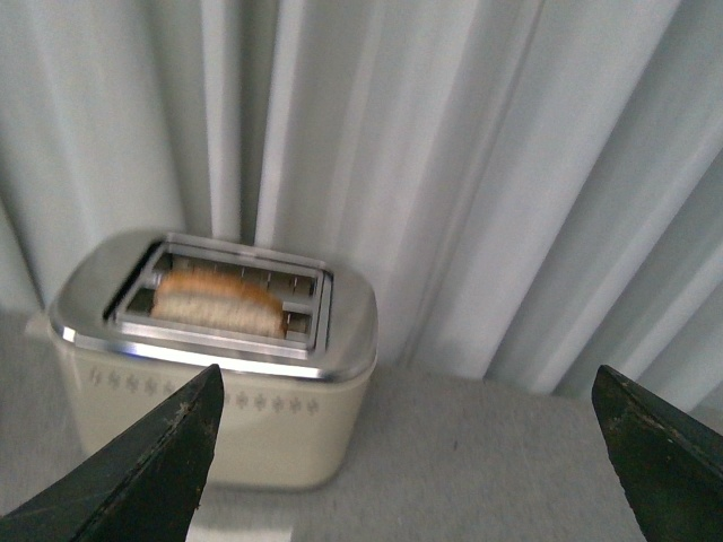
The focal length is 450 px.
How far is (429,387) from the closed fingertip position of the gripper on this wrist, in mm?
513

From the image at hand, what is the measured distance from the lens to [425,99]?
419mm

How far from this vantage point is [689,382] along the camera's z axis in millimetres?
631

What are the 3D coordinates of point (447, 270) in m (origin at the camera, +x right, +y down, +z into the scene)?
(0.109, -0.008, 0.574)

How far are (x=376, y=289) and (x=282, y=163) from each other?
7.42 inches

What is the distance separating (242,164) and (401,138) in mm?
169

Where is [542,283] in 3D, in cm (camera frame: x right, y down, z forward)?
(23.4, 1.0, 58.1)

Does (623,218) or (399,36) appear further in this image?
(623,218)

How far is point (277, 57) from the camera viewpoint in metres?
0.401

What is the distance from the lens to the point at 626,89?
38.7cm

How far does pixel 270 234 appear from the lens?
502mm

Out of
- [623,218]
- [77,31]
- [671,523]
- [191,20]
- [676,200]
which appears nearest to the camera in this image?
[671,523]

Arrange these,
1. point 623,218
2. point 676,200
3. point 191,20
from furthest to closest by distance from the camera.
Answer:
point 623,218
point 676,200
point 191,20

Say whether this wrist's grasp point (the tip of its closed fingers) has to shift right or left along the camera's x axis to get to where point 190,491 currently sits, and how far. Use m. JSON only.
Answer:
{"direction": "left", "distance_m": 0.040}

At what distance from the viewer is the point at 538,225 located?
477mm

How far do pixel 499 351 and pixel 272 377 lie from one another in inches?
16.58

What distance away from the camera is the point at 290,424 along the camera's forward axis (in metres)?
0.357

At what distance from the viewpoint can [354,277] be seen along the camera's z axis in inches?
17.25

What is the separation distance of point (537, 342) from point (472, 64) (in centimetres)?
38.4

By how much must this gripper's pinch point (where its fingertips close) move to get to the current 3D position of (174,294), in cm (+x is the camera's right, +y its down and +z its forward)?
(-14.4, -1.0, 22.6)

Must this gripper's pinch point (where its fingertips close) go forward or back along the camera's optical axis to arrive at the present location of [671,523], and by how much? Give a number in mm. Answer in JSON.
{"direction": "back", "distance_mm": 23}

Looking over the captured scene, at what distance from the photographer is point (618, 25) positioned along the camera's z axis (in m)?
0.375

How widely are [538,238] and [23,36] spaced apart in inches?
20.57

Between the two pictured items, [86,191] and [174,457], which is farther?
[86,191]

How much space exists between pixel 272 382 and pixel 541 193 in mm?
327

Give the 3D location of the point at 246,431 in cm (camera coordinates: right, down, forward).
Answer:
(-9.3, 12.5, 36.0)
